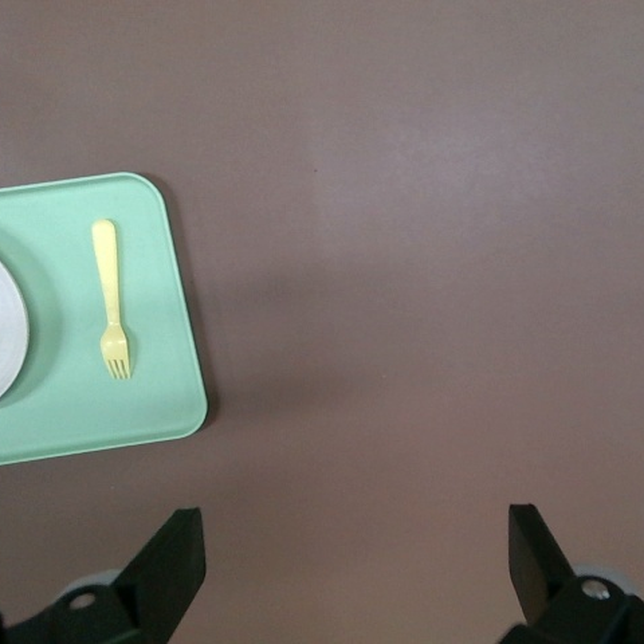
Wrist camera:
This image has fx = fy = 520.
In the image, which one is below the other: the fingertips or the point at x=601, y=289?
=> the fingertips
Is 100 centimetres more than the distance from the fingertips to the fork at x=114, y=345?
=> yes
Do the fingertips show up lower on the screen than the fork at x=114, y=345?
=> yes
